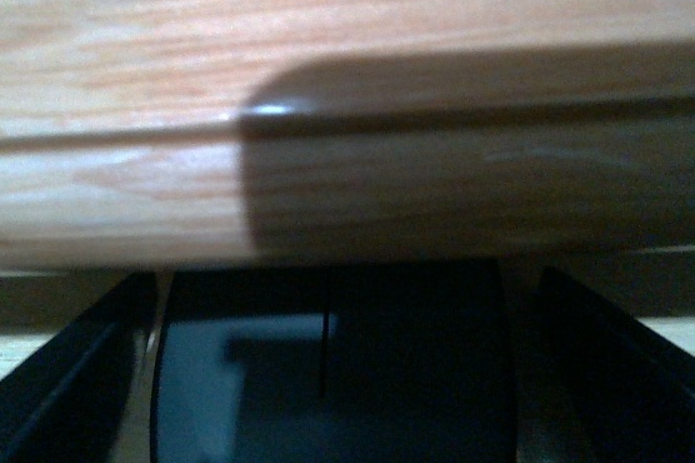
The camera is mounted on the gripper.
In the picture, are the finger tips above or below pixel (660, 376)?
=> Above.
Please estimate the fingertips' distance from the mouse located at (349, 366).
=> 22 millimetres.
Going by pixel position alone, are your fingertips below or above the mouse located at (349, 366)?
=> Above.
